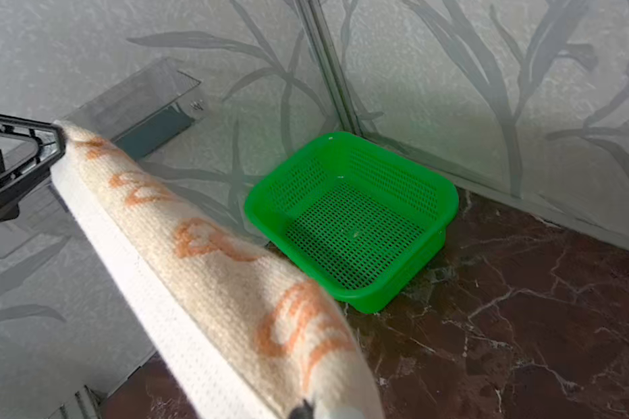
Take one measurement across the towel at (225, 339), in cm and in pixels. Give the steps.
Actual span: about 4.8 cm
Edge pixels: (173, 373), (316, 283)
Span in the image = sqrt((316 - 173)^2 + (373 - 283)^2) = 169 px
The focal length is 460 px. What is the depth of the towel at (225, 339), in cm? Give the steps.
Distance = focal length * actual span / span in the image = 460 * 4.8 / 169 = 13.1 cm
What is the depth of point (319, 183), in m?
0.98
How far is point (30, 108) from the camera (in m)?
0.68
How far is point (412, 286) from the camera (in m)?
0.75
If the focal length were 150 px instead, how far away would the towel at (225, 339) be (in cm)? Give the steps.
Distance = focal length * actual span / span in the image = 150 * 4.8 / 169 = 4.3 cm
